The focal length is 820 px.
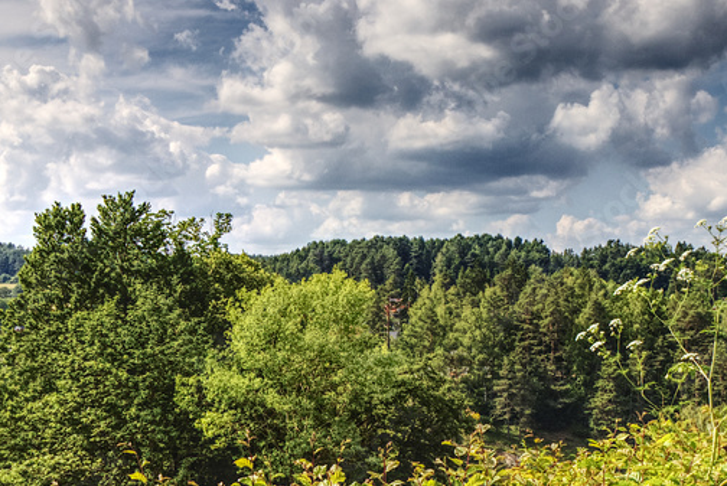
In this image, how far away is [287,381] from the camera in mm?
25924

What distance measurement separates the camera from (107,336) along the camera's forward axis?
25929 mm

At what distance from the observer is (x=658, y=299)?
4.52 meters

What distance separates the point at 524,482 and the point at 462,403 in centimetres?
2745

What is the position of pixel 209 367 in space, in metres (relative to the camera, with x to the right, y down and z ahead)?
(-4.75, 3.90, 25.76)

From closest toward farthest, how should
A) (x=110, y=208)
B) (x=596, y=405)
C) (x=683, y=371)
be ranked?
(x=683, y=371) < (x=110, y=208) < (x=596, y=405)

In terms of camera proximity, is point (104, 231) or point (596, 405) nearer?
point (104, 231)

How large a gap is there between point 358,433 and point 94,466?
7900mm

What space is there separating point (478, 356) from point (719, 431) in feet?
223

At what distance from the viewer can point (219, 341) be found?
33751 millimetres

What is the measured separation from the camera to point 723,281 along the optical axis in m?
4.88

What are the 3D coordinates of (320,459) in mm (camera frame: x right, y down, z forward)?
(-1293, 6684, 25082)

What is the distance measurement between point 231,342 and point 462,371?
43.6m

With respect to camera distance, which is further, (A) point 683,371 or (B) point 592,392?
(B) point 592,392

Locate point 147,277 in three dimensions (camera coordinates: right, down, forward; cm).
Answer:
(-763, 129, 2981)

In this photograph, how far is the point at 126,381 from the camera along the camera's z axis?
25.5 metres

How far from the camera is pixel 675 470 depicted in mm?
3636

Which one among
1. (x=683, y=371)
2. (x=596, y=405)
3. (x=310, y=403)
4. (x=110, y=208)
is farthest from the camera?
(x=596, y=405)

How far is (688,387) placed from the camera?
5581 cm

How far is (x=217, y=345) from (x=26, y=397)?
321 inches

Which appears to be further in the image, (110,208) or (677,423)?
(110,208)

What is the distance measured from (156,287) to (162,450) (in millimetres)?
5837

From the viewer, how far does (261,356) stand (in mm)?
25600
